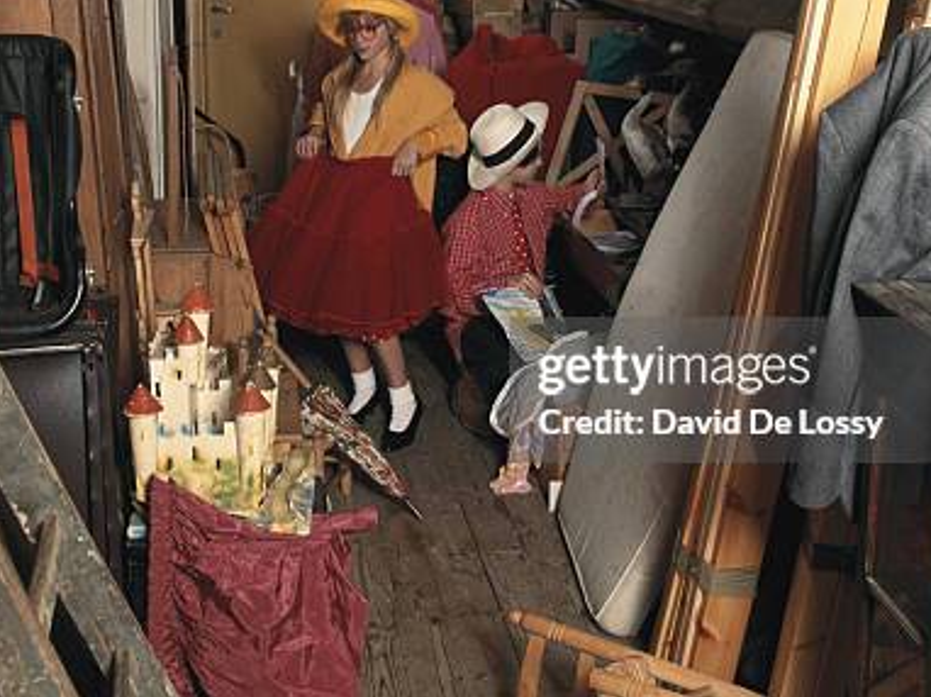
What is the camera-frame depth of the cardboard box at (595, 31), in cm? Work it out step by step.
Opposite edges: (574, 58), (630, 21)
Physical size across the line of sight ~ 26.4 cm
Size in the image = sqrt((630 - 574)**2 + (58 - 21)**2) = 67 px
Focal length ~ 1340 px
Distance from the camera = focal length * physical size / size in the image = 1340 * 26.4 / 67 = 528.0 cm
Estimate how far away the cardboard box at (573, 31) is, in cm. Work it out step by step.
Opposite edges: (548, 22), (607, 22)
Physical size across the line of sight ~ 24.8 cm
Size in the image = 607 - 548 = 59 px
Distance from the camera = focal length * physical size / size in the image = 1340 * 24.8 / 59 = 563.3 cm
